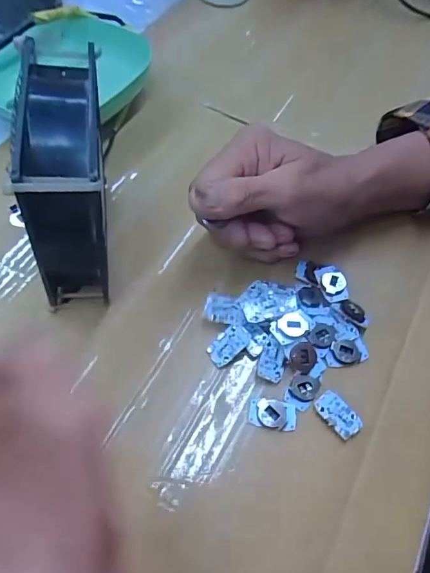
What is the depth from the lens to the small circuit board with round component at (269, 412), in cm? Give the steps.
Edge pixels: (249, 410), (297, 418)
Actual span parallel to the image plane ≈ 3.1 cm
Apparent span = √((297 - 249)² + (418 - 410)²) = 49 px
Focal length ≈ 430 px
Distance from the camera = focal length · actual span / apparent span = 430 · 3.1 / 49 = 27.2 cm
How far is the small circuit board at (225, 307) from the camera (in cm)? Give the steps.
Edge pixels: (204, 313), (243, 313)
Actual span parallel to the image plane ≈ 2.7 cm
Apparent span = 243 - 204 = 39 px
Distance from the camera = focal length · actual span / apparent span = 430 · 2.7 / 39 = 29.8 cm
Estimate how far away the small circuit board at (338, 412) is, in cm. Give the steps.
Edge pixels: (319, 396), (356, 434)
Actual span parallel to the image plane ≈ 3.4 cm
Apparent span = √((356 - 319)² + (434 - 396)²) = 53 px
Distance from the camera = focal length · actual span / apparent span = 430 · 3.4 / 53 = 27.6 cm
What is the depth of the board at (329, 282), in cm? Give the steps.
Edge pixels: (326, 266), (338, 302)
Actual span parallel to the image plane ≈ 2.8 cm
Apparent span = √((338 - 326)² + (302 - 266)²) = 38 px
Distance from the camera = focal length · actual span / apparent span = 430 · 2.8 / 38 = 31.7 cm
